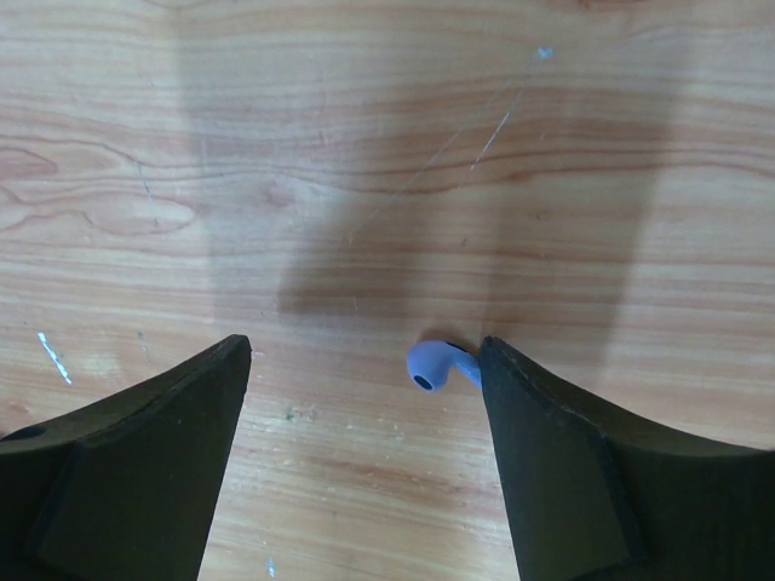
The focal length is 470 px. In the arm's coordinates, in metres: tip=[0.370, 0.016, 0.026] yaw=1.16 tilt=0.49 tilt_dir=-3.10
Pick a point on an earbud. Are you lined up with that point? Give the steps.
Earbud: at (431, 360)
Where the gripper would land: (372, 332)
Offset right in the image: about 0.021 m
Offset up in the image: about -0.002 m
Image right, in the arm's axes = (cos(yaw), sin(yaw)) = (cos(1.16), sin(1.16)) = (0.399, 0.917)
Image up, in the arm's axes = (-sin(yaw), cos(yaw)) = (-0.917, 0.399)
Move = offset right * image right + offset up * image up = 0.021 * (0.399, 0.917) + (-0.002) * (-0.917, 0.399) = (0.010, 0.018) m
Goal = tip + move = (0.370, 0.016) + (0.010, 0.018) = (0.380, 0.034) m
Distance to move = sqrt(0.010^2 + 0.018^2) = 0.021 m
Lined up (within 0.02 m)? 0.021 >= 0.02, so no
